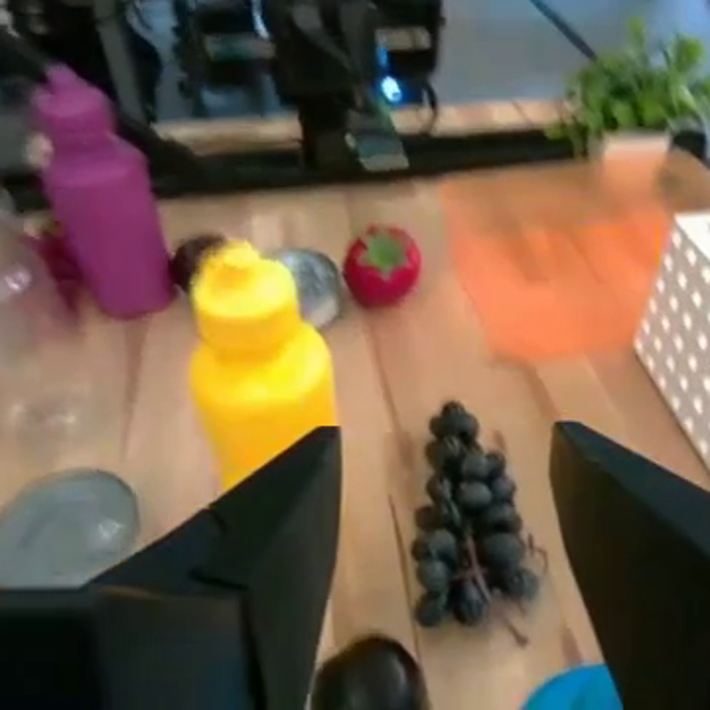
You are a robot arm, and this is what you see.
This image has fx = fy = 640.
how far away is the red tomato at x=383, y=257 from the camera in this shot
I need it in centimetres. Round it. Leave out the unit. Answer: 52
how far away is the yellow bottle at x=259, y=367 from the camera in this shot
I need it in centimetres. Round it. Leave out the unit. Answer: 30
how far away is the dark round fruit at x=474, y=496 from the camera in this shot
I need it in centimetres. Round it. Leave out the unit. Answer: 37
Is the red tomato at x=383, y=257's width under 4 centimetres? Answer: no
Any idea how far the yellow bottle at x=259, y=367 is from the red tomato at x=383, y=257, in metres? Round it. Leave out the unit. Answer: 0.24
